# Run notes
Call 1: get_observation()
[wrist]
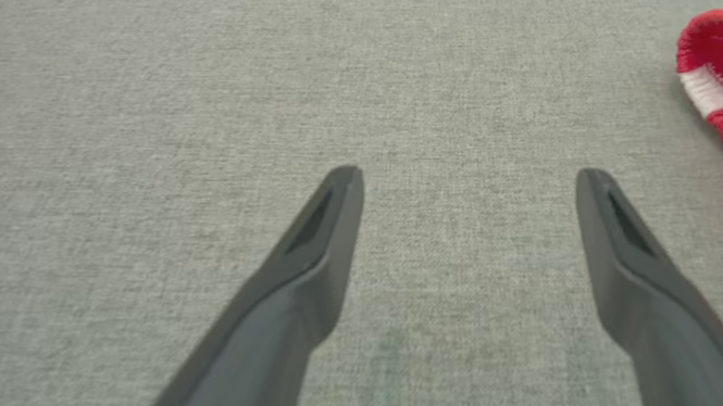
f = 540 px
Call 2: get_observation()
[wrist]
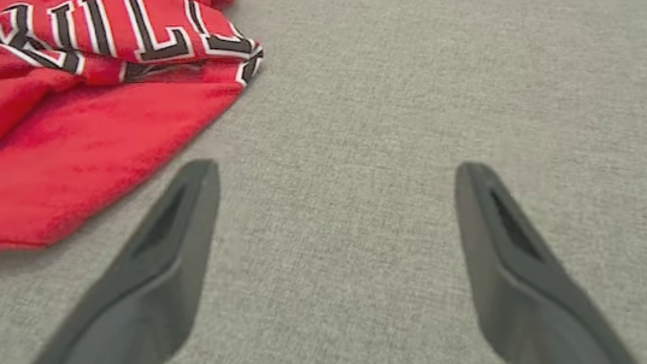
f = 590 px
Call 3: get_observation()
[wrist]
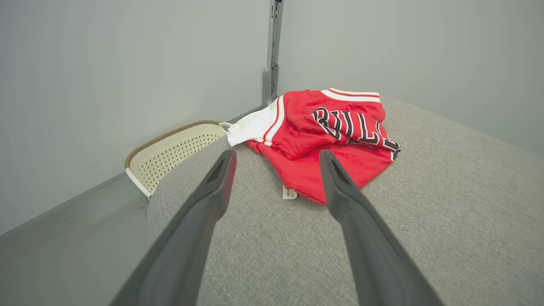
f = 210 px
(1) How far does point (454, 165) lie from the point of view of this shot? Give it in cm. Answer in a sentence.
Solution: Along the camera's viewing axis, point (454, 165) is 27.0 centimetres out.
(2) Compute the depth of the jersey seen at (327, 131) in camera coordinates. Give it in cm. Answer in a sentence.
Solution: The jersey seen at (327, 131) lies at roughly 25.8 centimetres from the camera.
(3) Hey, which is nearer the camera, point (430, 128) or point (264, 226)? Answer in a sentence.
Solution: Of point (430, 128) and point (264, 226), the one in front from the camera's view is point (264, 226).
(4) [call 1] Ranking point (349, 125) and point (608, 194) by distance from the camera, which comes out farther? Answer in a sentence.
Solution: Of point (349, 125) and point (608, 194), the one sitting further away is point (349, 125).
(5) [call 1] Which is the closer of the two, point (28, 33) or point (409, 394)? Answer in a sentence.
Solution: Weighing point (28, 33) against point (409, 394) for camera distance, the nearer is point (409, 394).
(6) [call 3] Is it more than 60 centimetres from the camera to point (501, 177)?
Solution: no
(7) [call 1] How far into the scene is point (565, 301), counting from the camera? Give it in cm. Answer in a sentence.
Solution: Point (565, 301) has a depth from the camera of 13.8 centimetres.
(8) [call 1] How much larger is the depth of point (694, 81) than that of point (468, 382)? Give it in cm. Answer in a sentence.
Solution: Point (694, 81) sits deeper in the scene than point (468, 382), by 3.6 centimetres.
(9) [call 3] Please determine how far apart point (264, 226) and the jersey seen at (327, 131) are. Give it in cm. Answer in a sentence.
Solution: The segment joining point (264, 226) and the jersey seen at (327, 131) has a length of 13.4 centimetres.
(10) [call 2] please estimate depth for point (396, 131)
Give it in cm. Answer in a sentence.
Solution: The camera sees point (396, 131) at a depth of 26.5 centimetres.
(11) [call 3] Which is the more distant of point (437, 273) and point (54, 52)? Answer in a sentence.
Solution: Of point (437, 273) and point (54, 52), the camera is farther from point (54, 52).
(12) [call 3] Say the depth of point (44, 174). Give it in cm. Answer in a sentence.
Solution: Point (44, 174) has a depth from the camera of 44.9 centimetres.
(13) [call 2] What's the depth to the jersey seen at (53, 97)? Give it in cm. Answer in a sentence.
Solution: The estimated depth of the jersey seen at (53, 97) from the camera is 27.1 centimetres.
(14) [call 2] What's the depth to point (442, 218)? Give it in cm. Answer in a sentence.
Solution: Along the camera's viewing axis, point (442, 218) is 22.9 centimetres out.
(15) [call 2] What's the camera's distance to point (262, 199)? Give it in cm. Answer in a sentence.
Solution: From the lens, point (262, 199) is about 24.0 centimetres away.
